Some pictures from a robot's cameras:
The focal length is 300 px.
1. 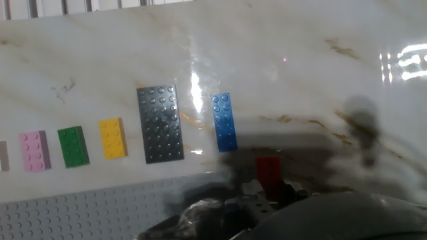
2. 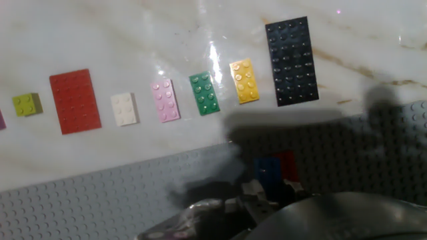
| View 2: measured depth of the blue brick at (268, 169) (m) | 0.21 |
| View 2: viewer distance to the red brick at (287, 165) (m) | 0.23 |
